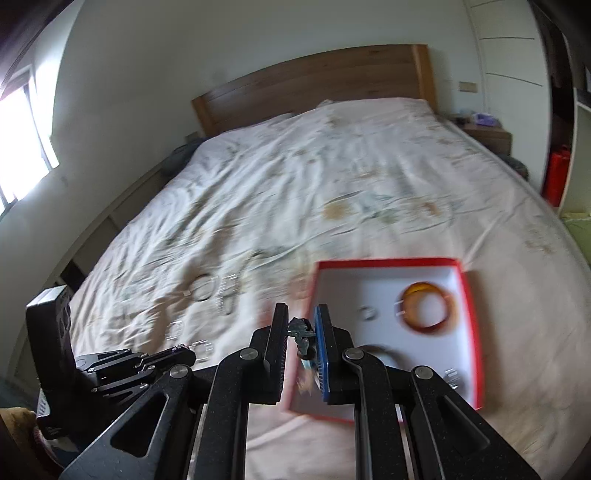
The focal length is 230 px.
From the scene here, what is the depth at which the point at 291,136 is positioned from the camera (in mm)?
1016

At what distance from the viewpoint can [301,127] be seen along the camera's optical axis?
1.073m

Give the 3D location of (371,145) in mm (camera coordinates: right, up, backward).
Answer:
(260, 393, -750)

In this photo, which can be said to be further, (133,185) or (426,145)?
(133,185)

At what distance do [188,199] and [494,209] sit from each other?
0.983 metres

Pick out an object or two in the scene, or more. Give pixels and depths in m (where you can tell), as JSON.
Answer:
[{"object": "dark bead bracelet", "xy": [304, 341]}, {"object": "wooden headboard", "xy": [314, 81], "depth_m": 1.281}, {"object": "small ring", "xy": [367, 313]}, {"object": "amber bangle", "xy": [428, 308]}, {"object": "nightstand", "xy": [488, 134]}]

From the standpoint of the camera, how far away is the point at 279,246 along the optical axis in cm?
44.1

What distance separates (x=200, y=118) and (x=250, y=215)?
1.619 m

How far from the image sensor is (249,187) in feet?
2.229

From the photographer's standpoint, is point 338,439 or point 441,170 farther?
point 441,170

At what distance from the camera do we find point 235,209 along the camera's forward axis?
57.9 cm

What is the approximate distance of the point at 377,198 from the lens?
0.472 metres

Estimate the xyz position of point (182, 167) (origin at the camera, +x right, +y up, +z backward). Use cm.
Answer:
(-99.2, 70.6, -162.4)

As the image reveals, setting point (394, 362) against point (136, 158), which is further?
point (136, 158)

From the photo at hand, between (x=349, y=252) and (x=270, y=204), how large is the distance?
28.5 cm

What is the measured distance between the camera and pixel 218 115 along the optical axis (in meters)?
1.553

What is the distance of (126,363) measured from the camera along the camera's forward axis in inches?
5.89

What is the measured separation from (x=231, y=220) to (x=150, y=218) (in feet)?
1.875
